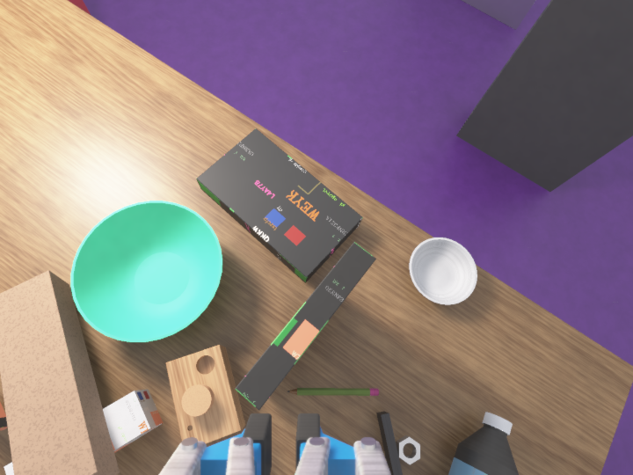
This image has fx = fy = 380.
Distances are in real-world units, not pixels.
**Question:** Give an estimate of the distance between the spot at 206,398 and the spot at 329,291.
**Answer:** approx. 0.20 m

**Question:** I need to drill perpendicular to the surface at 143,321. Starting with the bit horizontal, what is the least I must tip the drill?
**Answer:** approx. 47°

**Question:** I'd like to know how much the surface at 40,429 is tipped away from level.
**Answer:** approx. 15°

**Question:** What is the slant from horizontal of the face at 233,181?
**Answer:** approx. 0°

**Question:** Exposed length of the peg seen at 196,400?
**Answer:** approx. 0.02 m

